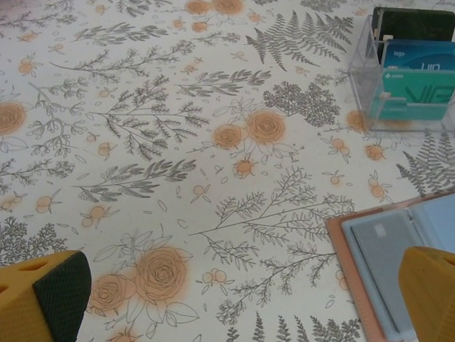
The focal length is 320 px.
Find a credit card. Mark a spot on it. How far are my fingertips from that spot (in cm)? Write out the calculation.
Where the fingertips would meet: at (243, 265), depth: about 9.3 cm
Credit card: at (408, 55), depth: about 33.4 cm
Ahead = object depth - fingertip depth = 33.4 - 9.3 = 24.1 cm
Right of the fingertips: about 17.7 cm
Down from the fingertips: about -13.0 cm
Straight-line distance = sqrt(ahead^2 + right^2 + down^2) = sqrt(24.1^2 + 17.7^2 + (-13.0)^2) = 32.6 cm
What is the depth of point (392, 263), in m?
0.27
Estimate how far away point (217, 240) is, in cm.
27.8
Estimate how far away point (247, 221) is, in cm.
28.8
